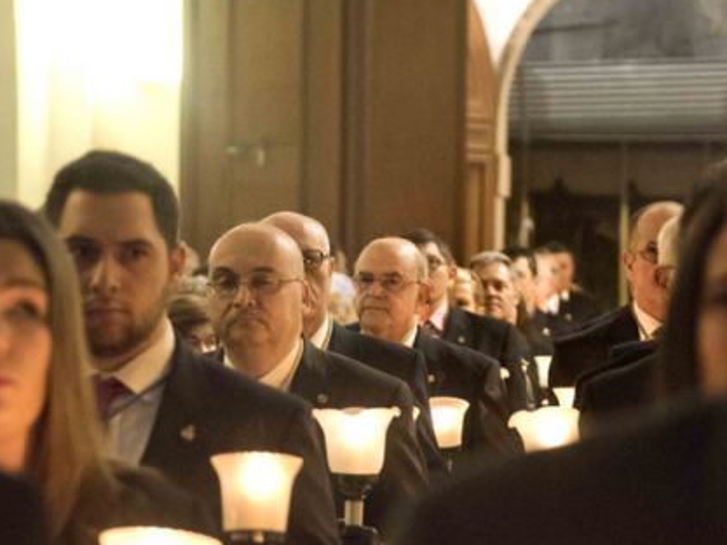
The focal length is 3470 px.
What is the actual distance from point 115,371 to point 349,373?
3073 millimetres

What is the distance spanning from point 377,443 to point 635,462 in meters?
5.78

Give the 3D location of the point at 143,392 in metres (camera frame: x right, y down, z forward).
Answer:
(-0.43, 0.24, 6.80)

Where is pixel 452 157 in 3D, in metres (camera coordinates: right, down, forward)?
(0.63, -0.82, 24.65)

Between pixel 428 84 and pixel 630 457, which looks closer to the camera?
pixel 630 457

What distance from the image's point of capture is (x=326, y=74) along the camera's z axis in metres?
24.4

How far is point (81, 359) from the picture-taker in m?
5.23

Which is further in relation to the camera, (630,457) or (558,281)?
(558,281)

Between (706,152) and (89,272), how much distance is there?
116 ft

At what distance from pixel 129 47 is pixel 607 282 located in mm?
19711

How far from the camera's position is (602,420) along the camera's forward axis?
26.1ft

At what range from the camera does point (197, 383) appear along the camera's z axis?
679 centimetres

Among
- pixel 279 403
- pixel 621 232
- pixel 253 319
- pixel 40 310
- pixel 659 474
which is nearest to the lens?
pixel 659 474

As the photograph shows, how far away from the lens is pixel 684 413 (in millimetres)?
2683

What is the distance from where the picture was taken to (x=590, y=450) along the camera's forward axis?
2643 mm

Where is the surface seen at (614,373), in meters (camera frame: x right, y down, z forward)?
(0.58, 0.23, 8.01)

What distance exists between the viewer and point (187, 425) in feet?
21.8

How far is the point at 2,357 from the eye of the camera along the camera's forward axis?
519 cm

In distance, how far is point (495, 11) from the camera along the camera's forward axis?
32.5 meters

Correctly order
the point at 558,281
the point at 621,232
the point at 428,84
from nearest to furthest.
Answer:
1. the point at 428,84
2. the point at 558,281
3. the point at 621,232

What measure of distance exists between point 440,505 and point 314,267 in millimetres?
9560

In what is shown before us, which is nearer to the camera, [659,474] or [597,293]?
[659,474]

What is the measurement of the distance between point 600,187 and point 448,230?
18.9 metres
